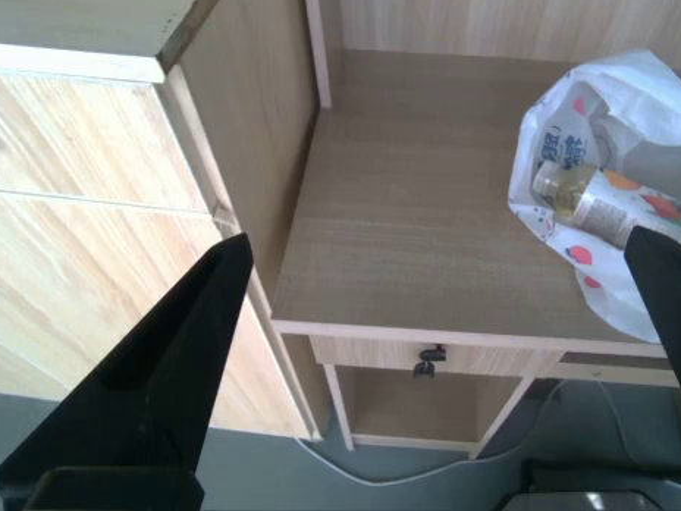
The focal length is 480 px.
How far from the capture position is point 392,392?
1.05m

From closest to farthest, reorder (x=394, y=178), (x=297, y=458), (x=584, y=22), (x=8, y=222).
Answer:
(x=8, y=222) → (x=394, y=178) → (x=584, y=22) → (x=297, y=458)

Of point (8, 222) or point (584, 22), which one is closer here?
point (8, 222)

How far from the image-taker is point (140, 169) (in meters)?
0.41

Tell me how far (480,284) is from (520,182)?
0.12 meters

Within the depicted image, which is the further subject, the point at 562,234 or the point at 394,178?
the point at 394,178

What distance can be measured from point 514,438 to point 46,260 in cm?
97.2

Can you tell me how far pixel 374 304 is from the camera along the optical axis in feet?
1.65

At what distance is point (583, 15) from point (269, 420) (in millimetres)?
867

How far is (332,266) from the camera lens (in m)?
0.53

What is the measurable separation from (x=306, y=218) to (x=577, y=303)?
31.2 centimetres

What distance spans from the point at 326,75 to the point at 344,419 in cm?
57.5

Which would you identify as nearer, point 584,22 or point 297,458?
point 584,22

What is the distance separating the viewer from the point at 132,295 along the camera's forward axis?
599mm

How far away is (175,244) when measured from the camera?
1.598ft

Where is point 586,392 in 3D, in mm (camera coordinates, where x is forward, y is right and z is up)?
(1130, 595, -334)

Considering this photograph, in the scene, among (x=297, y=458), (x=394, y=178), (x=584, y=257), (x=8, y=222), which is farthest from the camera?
(x=297, y=458)

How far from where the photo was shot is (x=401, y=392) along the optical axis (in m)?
1.05

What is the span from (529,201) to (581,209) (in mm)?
60

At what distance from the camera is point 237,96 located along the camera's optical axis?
1.442 feet

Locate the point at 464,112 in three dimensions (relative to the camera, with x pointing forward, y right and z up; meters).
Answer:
(0.672, 0.171, 0.197)

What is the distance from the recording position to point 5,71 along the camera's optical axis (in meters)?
0.35

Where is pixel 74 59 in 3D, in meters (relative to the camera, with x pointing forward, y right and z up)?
(0.327, -0.165, 0.122)
